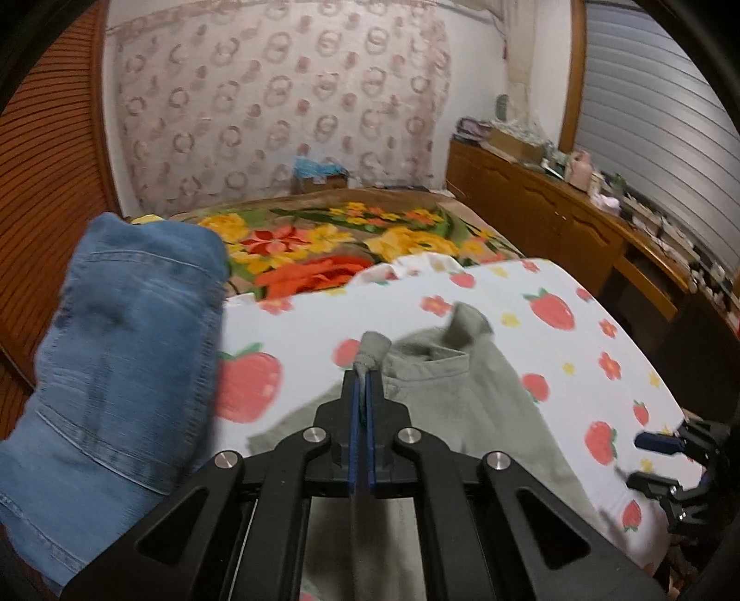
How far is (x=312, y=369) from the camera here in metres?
0.247

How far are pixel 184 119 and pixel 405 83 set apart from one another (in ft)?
5.077

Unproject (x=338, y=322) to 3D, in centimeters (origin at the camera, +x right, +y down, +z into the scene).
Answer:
(-2.6, 1.0, 29.0)

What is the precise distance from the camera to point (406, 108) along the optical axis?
163.1 cm

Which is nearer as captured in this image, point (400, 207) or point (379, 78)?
point (400, 207)

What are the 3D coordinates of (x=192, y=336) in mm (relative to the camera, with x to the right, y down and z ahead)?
(-109, 16, 159)

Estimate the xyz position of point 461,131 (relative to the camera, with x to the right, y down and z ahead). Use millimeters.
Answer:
(735, -1359, 1764)

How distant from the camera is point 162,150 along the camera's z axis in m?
1.428

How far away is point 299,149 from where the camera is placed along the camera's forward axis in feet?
5.572

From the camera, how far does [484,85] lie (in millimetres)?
1560

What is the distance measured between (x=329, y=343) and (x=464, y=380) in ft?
0.418

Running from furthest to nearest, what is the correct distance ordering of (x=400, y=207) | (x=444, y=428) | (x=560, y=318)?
(x=400, y=207)
(x=560, y=318)
(x=444, y=428)

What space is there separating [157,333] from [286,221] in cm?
102.5

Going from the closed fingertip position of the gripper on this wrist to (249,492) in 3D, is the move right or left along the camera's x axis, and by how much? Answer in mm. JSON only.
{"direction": "left", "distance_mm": 25}

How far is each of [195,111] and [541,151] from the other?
7.489 ft

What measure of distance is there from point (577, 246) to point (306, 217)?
1302 millimetres

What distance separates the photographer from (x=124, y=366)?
114mm

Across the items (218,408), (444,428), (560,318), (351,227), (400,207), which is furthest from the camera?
(400,207)

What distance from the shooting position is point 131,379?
112 millimetres

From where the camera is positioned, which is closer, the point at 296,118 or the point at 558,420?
the point at 558,420

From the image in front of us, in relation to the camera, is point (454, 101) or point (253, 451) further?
point (454, 101)

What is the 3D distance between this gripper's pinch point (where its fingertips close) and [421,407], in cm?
6.4

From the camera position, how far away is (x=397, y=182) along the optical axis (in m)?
1.981

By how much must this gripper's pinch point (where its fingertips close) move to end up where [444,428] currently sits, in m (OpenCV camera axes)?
(0.049, 0.036, 0.030)

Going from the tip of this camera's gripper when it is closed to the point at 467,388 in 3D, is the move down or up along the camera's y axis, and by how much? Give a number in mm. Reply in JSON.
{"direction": "down", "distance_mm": 26}

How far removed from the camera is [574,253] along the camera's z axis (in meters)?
1.144

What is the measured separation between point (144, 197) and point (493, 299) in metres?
2.389
